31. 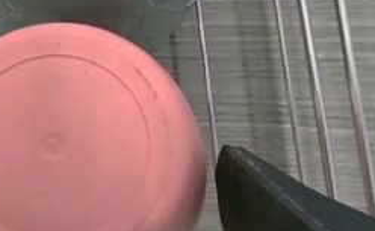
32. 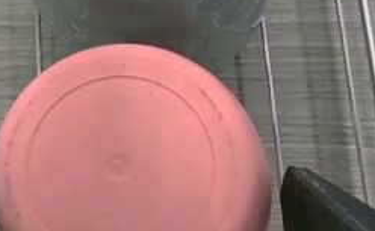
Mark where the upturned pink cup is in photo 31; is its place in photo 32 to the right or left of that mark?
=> right
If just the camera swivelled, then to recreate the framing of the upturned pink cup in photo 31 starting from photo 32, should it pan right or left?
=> right
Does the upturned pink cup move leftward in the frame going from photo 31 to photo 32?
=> no
